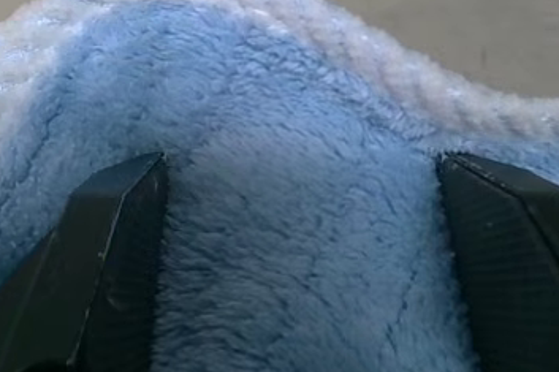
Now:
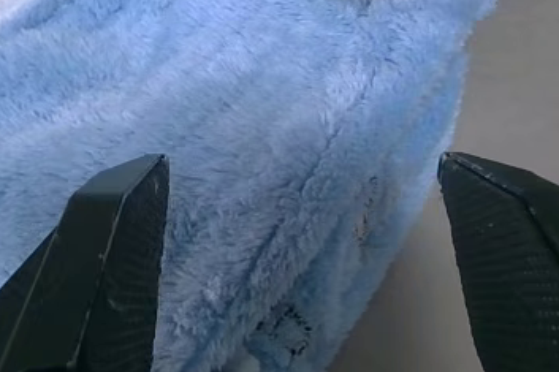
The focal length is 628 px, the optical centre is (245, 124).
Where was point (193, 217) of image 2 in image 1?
moved
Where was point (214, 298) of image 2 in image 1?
moved
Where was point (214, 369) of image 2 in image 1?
moved
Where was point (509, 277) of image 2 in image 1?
on the gripper
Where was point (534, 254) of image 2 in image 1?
on the gripper
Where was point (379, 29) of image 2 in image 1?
moved
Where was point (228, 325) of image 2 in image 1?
moved
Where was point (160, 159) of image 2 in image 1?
on the gripper
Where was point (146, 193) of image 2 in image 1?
on the gripper
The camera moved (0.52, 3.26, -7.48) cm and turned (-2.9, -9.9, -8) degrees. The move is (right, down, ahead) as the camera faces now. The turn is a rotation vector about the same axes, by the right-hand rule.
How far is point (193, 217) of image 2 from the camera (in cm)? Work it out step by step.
Match in image 1: it moved, so can't triangulate
Depth by eye: about 11.6 cm
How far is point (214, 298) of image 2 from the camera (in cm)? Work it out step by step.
Match in image 1: it moved, so can't triangulate
Depth by eye: about 10.6 cm
